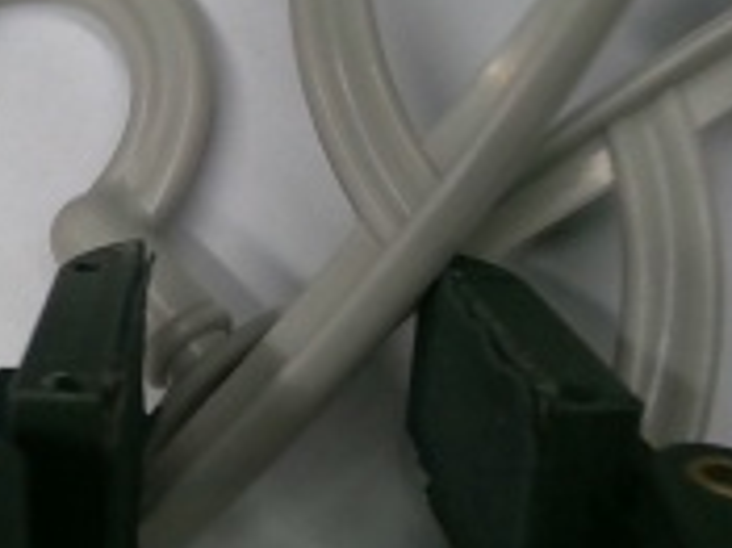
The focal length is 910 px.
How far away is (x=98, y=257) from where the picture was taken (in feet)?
0.303

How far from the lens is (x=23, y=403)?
2.67 inches

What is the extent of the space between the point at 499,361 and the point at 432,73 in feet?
0.213

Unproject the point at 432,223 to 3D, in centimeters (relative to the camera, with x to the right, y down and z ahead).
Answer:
(0.6, -0.5, 9.0)

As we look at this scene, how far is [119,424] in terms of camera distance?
71 millimetres

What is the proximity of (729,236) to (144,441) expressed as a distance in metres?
0.080

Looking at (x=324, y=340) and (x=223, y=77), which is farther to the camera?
(x=223, y=77)

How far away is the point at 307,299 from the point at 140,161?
0.050 metres

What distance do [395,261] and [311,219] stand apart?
40 millimetres

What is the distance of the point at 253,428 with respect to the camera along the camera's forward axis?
9.0cm

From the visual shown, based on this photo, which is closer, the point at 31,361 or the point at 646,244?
the point at 31,361

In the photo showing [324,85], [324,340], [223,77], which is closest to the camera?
[324,340]

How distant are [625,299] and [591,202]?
0.014 metres

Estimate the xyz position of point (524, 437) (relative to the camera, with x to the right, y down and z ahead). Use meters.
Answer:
(0.012, 0.012, 0.073)

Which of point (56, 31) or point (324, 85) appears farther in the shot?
point (56, 31)

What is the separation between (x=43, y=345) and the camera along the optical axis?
0.075 meters

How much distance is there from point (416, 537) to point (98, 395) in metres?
0.061

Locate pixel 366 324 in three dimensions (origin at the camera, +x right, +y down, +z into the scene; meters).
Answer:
(0.000, 0.005, 0.090)

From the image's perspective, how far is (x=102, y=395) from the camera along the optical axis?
69 millimetres

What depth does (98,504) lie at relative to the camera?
70mm

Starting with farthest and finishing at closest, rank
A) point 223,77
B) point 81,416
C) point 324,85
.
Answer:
point 223,77
point 324,85
point 81,416

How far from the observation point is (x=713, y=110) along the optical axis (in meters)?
0.117

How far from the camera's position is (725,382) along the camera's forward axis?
4.79 inches
